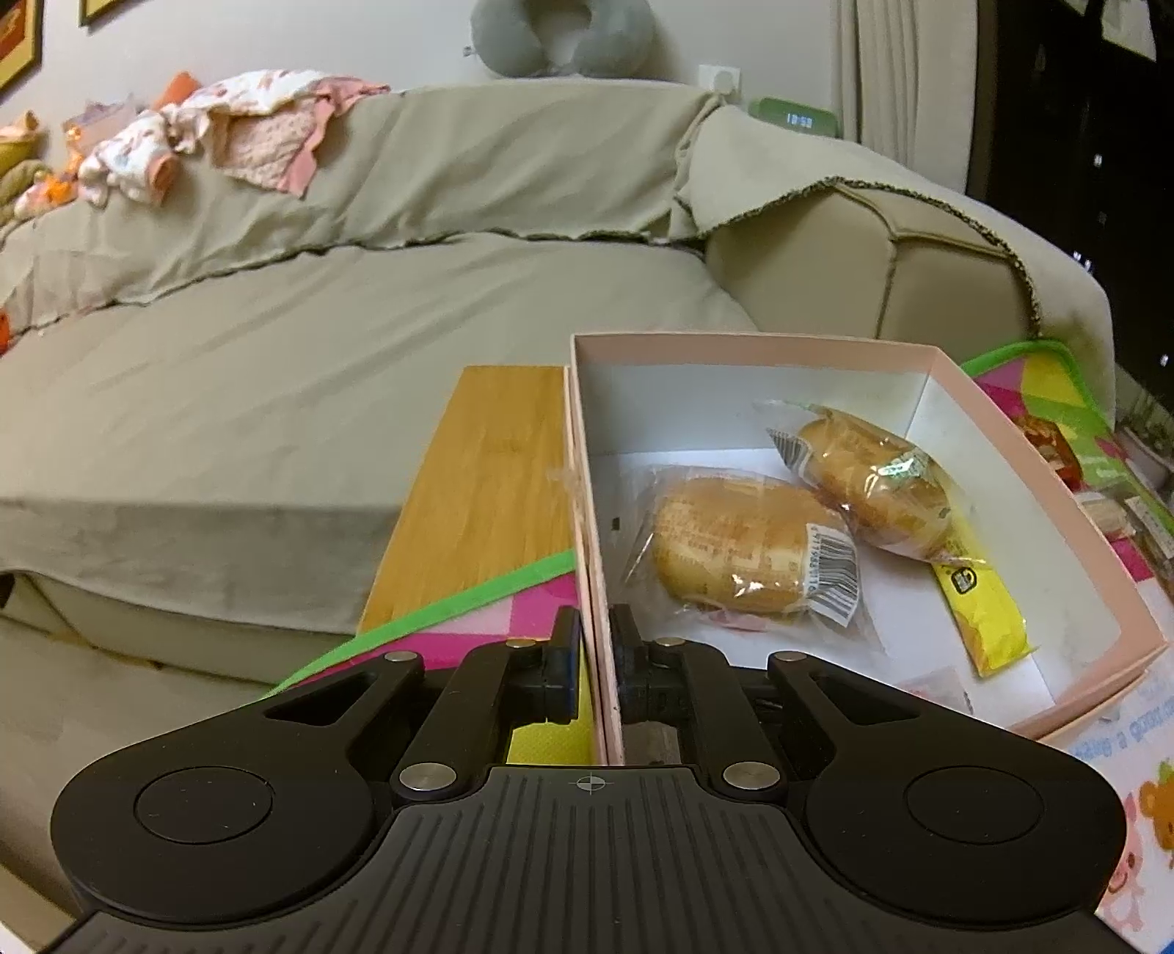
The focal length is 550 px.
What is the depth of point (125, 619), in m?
0.506
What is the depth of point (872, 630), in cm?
17.5
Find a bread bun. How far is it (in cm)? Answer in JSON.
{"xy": [727, 538], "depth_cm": 17.8}
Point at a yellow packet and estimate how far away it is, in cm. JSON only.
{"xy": [992, 630], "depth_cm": 16.9}
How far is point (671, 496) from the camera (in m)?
0.192
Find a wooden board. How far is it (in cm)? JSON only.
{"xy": [486, 508], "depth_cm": 25.5}
